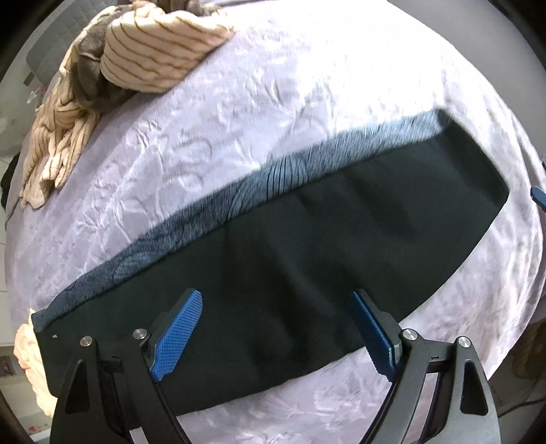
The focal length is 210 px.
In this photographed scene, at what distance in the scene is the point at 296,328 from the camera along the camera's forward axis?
14.1 centimetres

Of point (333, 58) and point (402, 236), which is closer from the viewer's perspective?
point (402, 236)

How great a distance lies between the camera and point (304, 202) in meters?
0.165

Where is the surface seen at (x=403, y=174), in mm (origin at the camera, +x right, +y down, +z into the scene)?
(114, -52, 157)

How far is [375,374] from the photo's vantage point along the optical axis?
0.405ft

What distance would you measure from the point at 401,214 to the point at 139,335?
0.620ft

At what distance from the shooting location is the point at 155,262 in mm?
180

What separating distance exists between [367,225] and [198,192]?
151mm

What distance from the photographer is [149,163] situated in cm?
19.3

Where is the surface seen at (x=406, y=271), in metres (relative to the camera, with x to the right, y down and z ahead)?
(0.104, 0.031, 0.141)

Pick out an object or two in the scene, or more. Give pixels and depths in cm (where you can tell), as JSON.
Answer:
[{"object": "orange garment", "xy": [26, 345]}, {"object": "lilac bedspread", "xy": [307, 85], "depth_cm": 18.7}]

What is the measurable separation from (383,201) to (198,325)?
0.620 feet

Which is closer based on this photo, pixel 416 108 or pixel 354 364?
pixel 354 364

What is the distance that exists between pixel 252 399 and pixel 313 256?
132 mm

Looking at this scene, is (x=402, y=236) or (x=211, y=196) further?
(x=211, y=196)

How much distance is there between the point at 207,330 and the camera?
15.9 cm

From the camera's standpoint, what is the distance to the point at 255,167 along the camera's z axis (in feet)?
0.605

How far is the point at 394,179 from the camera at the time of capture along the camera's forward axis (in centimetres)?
15.7
